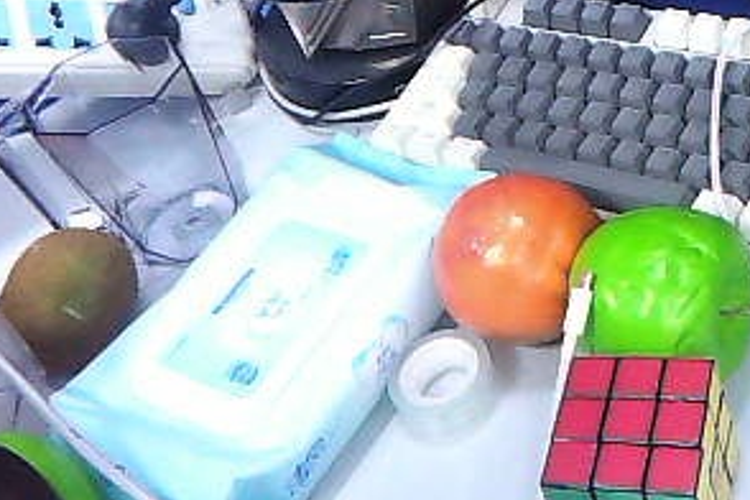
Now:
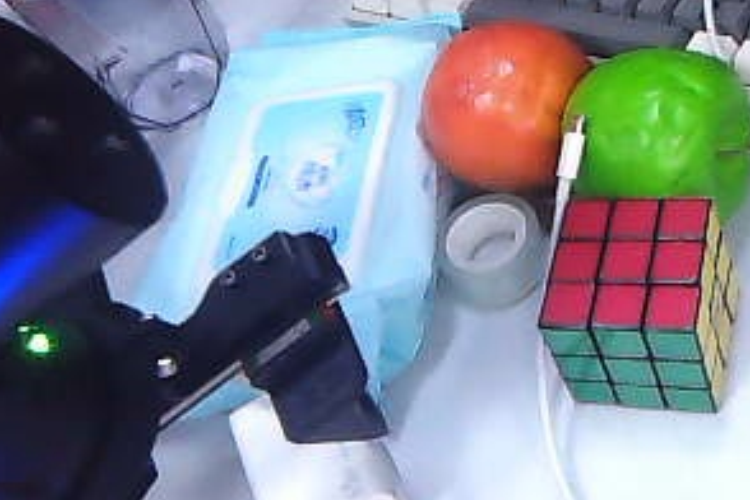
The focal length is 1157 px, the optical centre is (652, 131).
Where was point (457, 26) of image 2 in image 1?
[470, 176]
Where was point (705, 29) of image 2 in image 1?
[711, 188]
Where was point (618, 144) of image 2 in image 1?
[624, 301]
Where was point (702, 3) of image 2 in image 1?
[709, 163]
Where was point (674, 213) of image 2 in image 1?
[677, 372]
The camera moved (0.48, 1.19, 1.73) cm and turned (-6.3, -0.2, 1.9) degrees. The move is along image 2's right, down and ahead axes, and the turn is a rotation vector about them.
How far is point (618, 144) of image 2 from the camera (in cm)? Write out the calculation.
Same point in image 1: (624, 301)
Lens distortion: small
With the camera's turn undone = (624, 301) rotated by (6.3, 0.2, -1.9) degrees = (632, 173)
Parallax in y = 173 − 144 = 29 px
Pixels from centre = 173 − 131 = 42 px
Depth = (focal length × move down − pixels from centre × move ahead) ÷ parallax = (1157 × 1.19 − 42 × 1.73) ÷ 29 = (1376.83 − 72.66) ÷ 29 = 1304.17 ÷ 29 = 45.0 cm
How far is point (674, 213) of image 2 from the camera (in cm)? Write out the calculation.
Same point in image 1: (677, 372)
Lens distortion: small
With the camera's turn undone = (677, 372) rotated by (6.3, 0.2, -1.9) degrees = (686, 241)
Parallax in y = 241 − 213 = 28 px
Pixels from centre = 241 − 131 = 110 px
Depth = (focal length × move down − pixels from centre × move ahead) ÷ parallax = (1157 × 1.19 − 110 × 1.73) ÷ 28 = (1376.83 − 190.3) ÷ 28 = 1186.53 ÷ 28 = 42.4 cm
